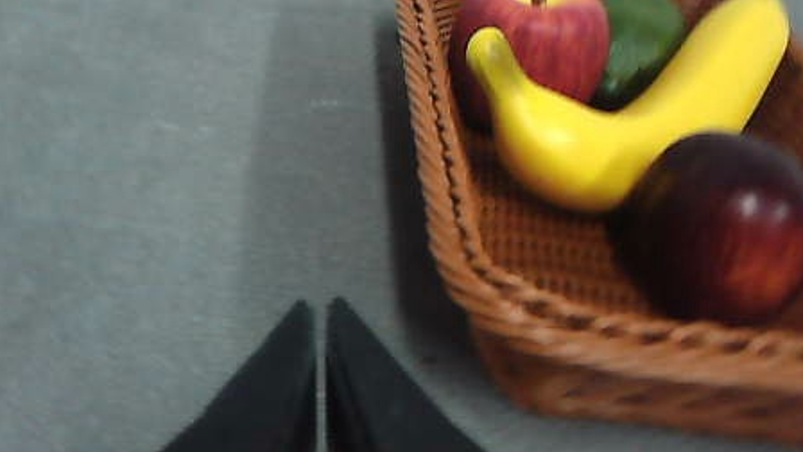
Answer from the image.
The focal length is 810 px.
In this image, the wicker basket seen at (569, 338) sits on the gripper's right.
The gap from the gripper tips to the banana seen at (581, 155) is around 21 cm.
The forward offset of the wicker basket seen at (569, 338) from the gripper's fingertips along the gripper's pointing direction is 7 cm.
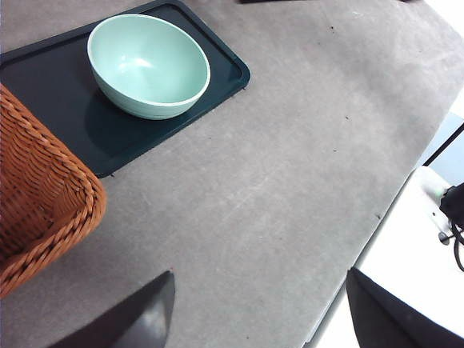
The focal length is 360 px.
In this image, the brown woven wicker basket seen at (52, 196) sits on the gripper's left.
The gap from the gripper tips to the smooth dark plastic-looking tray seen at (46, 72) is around 38 cm.
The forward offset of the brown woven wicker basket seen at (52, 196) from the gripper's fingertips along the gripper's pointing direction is 18 cm.
